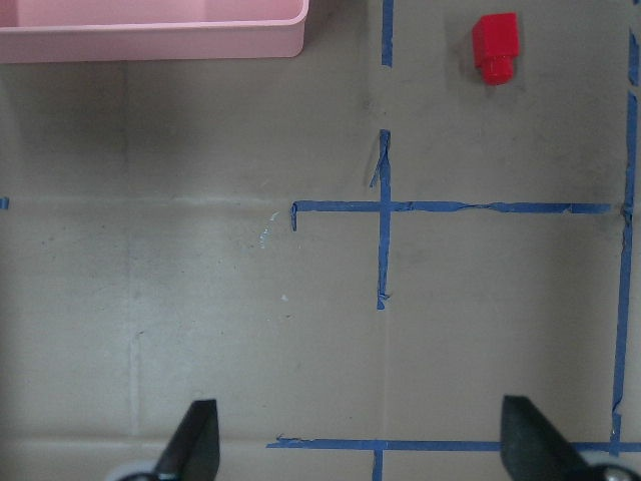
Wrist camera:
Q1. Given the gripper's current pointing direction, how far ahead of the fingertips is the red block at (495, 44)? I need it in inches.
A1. 10.7 in

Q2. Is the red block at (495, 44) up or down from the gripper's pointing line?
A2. up

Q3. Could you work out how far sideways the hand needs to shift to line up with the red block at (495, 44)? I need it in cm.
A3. 13.8 cm right

